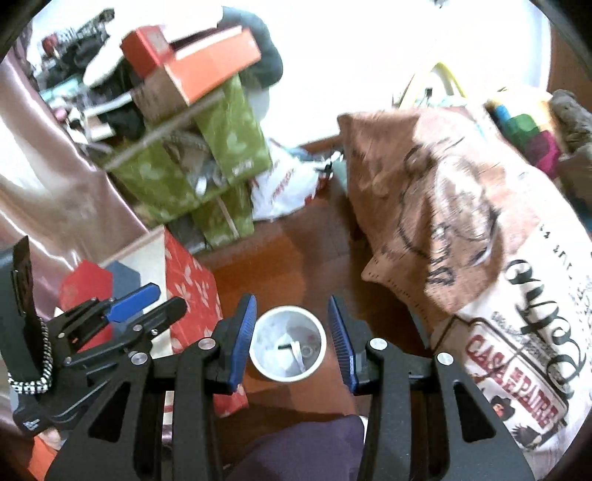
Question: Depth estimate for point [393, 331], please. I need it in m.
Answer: 0.611m

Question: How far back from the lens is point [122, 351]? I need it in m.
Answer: 0.100m

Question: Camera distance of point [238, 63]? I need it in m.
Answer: 0.370m

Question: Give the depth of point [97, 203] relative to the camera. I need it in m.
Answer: 0.448m

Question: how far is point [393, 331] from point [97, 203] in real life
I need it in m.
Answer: 0.934m

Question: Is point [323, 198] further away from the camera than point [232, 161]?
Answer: yes

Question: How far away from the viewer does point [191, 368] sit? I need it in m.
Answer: 0.062m

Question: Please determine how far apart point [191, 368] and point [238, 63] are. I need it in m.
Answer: 0.537m

